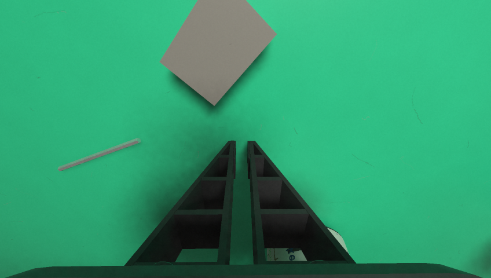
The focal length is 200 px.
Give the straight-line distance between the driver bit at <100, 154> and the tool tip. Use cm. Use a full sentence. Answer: Distance from the claw tips to the driver bit at <100, 154> is estimated at 9.2 cm.
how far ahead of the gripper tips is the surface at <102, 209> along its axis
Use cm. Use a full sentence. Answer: Depth-wise, along the approach, the surface at <102, 209> lies in front of the fingers by 1.1 cm.
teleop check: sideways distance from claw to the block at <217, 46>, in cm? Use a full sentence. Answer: Lining my fingers up with the block at <217, 46> takes a sideways move of 0.9 cm left.
